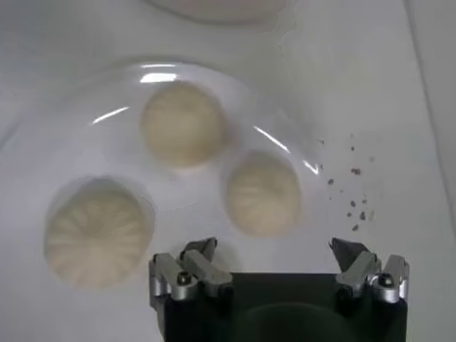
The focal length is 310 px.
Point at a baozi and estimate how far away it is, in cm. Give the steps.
Location: (261, 192)
Edges: (262, 151), (262, 236)
Apparent size = 236 - 151 = 85 px
True size ≈ 9.2 cm
Distance = focal length * true size / apparent size = 310 * 9.2 / 85 = 33.6 cm
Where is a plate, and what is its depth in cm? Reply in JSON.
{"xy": [14, 158], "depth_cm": 25.3}
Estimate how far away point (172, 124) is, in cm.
31.4
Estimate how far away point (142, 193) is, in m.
0.297
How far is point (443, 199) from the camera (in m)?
0.425
